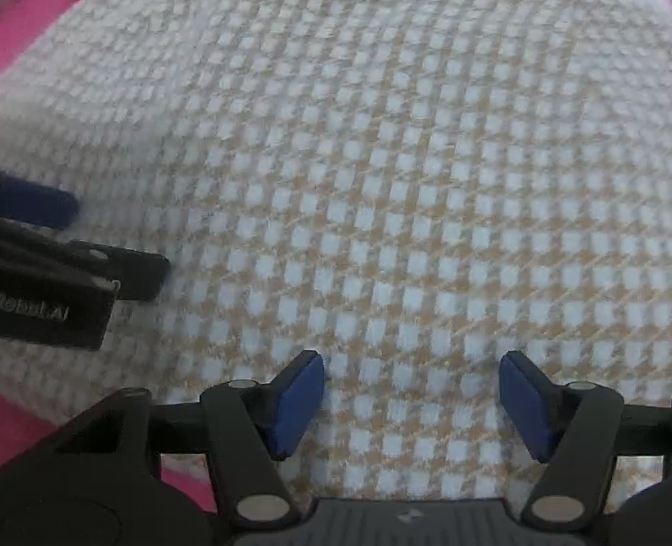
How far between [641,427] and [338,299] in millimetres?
130

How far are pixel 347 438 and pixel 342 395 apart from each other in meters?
0.016

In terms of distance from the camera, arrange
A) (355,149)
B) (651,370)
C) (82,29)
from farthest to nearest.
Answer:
(82,29)
(355,149)
(651,370)

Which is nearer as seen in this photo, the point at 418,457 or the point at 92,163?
the point at 418,457

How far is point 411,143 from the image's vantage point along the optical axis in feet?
0.720

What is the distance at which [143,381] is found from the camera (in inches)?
7.93

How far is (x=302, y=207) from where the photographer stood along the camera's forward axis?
0.696ft

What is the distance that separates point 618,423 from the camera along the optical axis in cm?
8.0

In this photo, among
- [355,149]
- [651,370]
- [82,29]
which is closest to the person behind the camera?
[651,370]

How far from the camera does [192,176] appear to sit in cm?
22.7

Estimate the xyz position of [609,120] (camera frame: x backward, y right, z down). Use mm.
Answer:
(-209, 124, -70)

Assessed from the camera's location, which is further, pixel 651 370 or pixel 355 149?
pixel 355 149

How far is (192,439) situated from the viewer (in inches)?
3.42

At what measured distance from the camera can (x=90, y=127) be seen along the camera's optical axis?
258 millimetres

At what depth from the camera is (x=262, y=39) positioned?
0.841 ft

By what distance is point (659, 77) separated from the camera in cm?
21.7

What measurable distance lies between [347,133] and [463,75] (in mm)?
64

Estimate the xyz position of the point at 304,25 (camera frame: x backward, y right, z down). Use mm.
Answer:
(-257, -19, -131)

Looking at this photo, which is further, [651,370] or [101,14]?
[101,14]

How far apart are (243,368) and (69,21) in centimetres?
28.7

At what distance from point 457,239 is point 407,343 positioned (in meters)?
0.046

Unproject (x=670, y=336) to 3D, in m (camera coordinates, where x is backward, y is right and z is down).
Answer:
(-0.166, 0.124, 0.025)

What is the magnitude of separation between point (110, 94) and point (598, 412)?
11.10 inches
